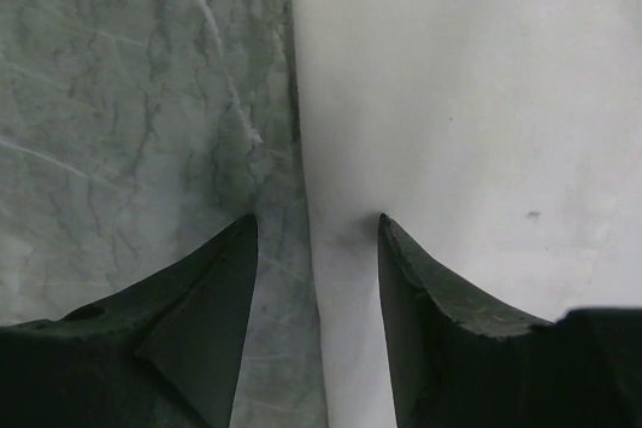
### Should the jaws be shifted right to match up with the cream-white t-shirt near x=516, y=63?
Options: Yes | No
Yes

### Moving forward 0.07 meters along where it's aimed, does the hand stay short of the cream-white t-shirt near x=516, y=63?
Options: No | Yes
No

